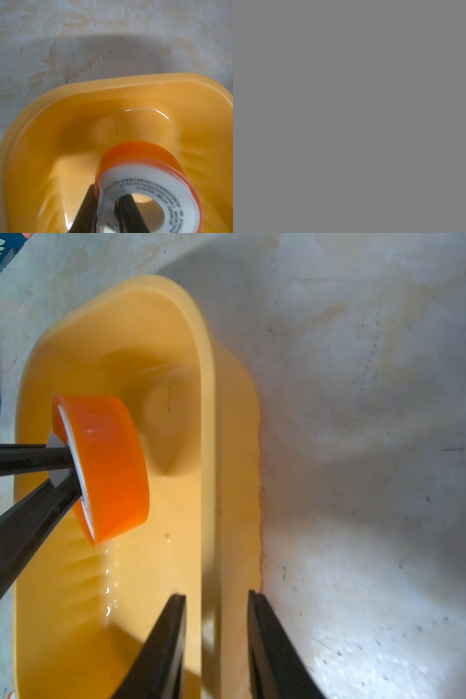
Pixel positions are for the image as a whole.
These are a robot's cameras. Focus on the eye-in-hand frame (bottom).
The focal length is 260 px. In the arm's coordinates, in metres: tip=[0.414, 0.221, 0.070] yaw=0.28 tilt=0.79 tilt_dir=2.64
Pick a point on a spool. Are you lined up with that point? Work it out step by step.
Spool: at (110, 463)
Going straight down, the gripper lands at: (268, 567)
Gap right in the image ≈ -0.054 m
Gap up in the image ≈ 0.051 m
Image right, in the arm's axes = (cos(yaw), sin(yaw)) = (cos(0.28), sin(0.28)) = (0.961, 0.276)
Image up, in the arm's axes = (-sin(yaw), cos(yaw)) = (-0.276, 0.961)
Move = gap right × image right + gap up × image up = -0.054 × (0.961, 0.276) + 0.051 × (-0.276, 0.961) = (-0.066, 0.034) m
New position = tip + move = (0.414, 0.221) + (-0.066, 0.034) = (0.348, 0.255) m
Length of the move = √((-0.066)² + 0.034²) = 0.074 m
Lined up (within 0.02 m)? 0.074 ≥ 0.02, so no
